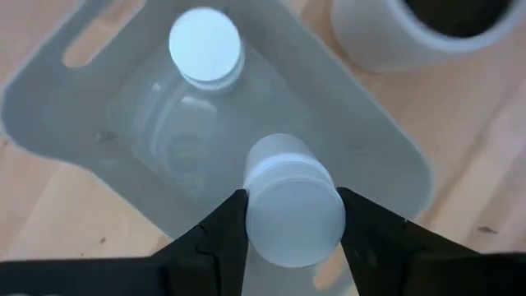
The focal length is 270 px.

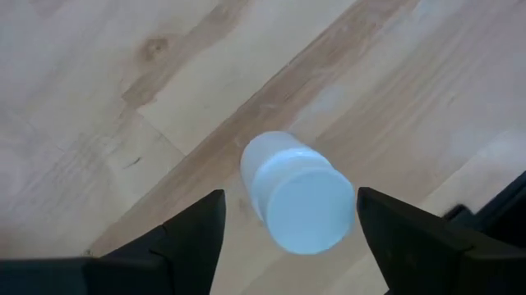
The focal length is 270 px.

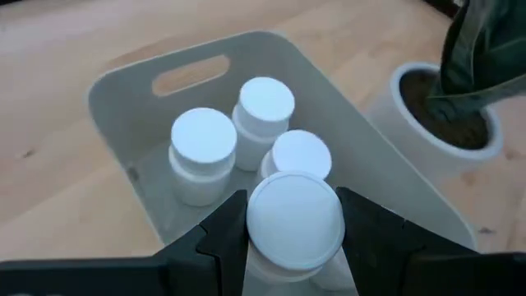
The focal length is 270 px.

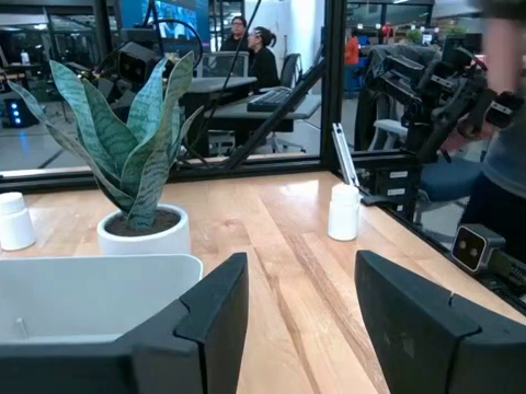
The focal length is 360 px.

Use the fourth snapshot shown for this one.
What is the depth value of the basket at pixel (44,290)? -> 0.304 m
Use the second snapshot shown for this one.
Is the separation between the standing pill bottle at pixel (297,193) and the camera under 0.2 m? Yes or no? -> Yes
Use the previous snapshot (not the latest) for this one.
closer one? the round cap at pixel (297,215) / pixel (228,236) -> Pixel (228,236)
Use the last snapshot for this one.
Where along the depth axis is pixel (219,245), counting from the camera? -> 0.479 m
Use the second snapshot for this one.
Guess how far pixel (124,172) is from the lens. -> 0.145 m
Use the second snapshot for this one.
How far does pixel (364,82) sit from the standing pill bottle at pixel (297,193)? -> 0.098 m
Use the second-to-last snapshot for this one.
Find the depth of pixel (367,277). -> 0.078 m
